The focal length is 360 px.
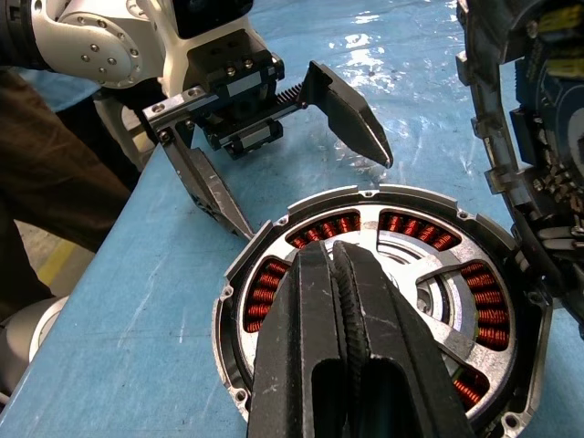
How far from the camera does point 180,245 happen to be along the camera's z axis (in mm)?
201

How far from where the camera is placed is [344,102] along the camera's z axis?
0.619ft

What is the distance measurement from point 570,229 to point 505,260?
29 mm

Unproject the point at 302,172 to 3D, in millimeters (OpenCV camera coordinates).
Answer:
(9, -30, 225)

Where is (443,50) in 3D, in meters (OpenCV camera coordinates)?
(0.133, -0.145, 0.303)

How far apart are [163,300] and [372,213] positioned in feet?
0.360

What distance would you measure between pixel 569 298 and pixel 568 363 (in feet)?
0.181

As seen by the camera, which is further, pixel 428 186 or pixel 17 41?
pixel 17 41

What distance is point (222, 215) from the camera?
17.1 centimetres

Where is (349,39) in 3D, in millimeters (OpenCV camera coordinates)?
(63, -186, 366)

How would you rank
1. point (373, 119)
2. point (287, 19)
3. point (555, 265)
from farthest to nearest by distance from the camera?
point (287, 19) → point (373, 119) → point (555, 265)

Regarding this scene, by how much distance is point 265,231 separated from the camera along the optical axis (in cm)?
13.4

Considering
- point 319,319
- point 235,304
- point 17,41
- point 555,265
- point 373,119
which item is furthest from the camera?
point 17,41

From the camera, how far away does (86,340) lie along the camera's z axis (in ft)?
0.552

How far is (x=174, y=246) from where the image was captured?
0.659 ft

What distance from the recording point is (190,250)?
0.642ft

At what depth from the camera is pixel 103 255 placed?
209mm

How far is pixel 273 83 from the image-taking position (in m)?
0.207

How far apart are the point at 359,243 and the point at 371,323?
6.5 cm

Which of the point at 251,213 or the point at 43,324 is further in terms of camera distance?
the point at 43,324

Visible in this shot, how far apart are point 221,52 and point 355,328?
0.174 metres

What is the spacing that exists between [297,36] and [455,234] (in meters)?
0.361

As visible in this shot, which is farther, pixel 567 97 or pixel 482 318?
pixel 482 318
